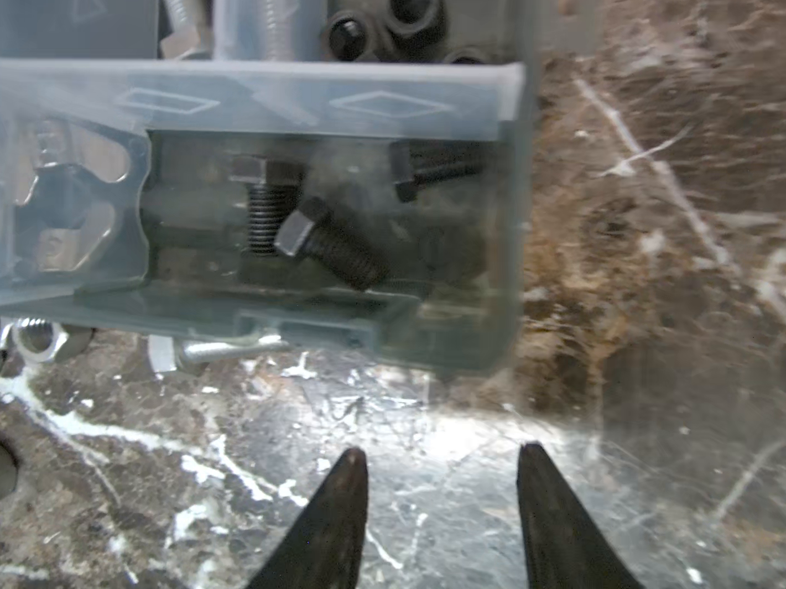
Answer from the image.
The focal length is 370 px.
Question: Which way, and how far, should the hand shift sideways to be centered on the nut near (47, 341)?
Answer: left: 166 mm

Question: The gripper needs to line up with the bolt near (309, 237); what side-to-side move does that take?
Answer: left: 44 mm

Question: Does the TCP fall short of the nut near (47, 341) after 100 mm along its heading?
Answer: no

